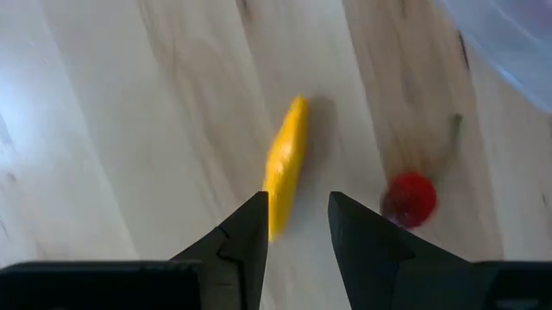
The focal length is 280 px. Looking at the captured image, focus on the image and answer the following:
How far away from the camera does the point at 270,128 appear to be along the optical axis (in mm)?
131

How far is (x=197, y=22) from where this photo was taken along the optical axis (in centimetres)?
12.5

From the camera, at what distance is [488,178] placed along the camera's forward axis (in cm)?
12.5

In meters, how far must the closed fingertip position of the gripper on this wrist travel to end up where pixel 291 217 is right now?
0.030

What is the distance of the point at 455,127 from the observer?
0.400ft

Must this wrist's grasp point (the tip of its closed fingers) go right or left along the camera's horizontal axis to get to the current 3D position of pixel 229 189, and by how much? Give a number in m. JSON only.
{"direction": "left", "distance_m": 0.034}

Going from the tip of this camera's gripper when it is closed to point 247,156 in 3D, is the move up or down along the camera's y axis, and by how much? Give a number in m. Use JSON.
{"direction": "up", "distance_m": 0.020}

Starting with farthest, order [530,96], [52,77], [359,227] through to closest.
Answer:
[52,77], [530,96], [359,227]

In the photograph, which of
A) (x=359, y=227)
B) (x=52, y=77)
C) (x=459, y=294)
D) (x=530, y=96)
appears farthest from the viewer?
(x=52, y=77)

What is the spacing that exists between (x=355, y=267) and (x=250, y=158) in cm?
7.3

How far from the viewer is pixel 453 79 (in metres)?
0.118

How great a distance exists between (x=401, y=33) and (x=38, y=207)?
0.203 metres

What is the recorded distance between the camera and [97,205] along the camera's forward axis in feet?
0.483

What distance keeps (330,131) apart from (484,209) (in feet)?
0.261

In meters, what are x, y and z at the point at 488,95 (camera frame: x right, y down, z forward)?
(0.090, -0.027, 0.118)

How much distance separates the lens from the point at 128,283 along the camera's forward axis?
0.110 feet

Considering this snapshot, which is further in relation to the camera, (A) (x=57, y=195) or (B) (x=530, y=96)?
(A) (x=57, y=195)

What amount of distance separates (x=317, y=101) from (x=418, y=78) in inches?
1.74

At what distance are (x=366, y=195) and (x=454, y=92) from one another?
59 millimetres

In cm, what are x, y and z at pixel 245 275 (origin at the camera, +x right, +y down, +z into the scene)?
(-0.7, 2.5, 6.0)

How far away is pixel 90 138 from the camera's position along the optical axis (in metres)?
0.141

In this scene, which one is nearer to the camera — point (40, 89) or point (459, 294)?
point (459, 294)

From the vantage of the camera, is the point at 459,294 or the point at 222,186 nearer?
the point at 459,294

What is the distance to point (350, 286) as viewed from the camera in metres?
0.083

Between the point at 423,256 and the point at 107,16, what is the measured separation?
0.157m

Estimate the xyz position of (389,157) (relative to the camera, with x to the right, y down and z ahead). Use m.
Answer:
(0.051, 0.000, 0.127)

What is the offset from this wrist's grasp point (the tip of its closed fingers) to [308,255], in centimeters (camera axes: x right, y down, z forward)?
(0.5, 3.0, 3.1)
